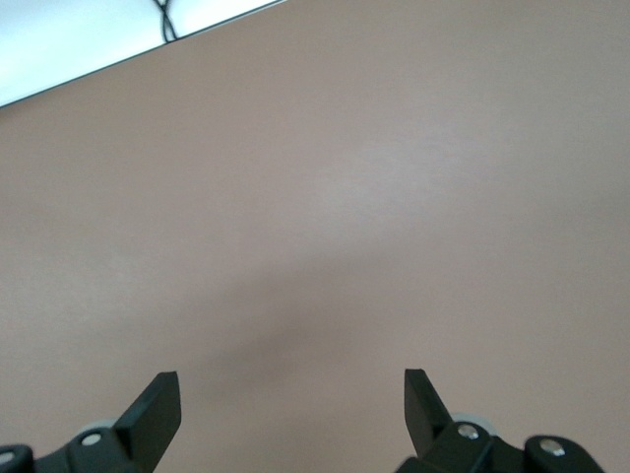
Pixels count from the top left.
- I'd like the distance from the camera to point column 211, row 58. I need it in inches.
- 20.4 inches
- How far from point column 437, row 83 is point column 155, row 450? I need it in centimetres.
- 50.6 centimetres
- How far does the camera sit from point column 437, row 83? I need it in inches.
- 19.5 inches
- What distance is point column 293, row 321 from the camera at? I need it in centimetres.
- 52.5 centimetres
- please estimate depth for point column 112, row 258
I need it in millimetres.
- 538 millimetres
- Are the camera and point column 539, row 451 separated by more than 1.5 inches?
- yep
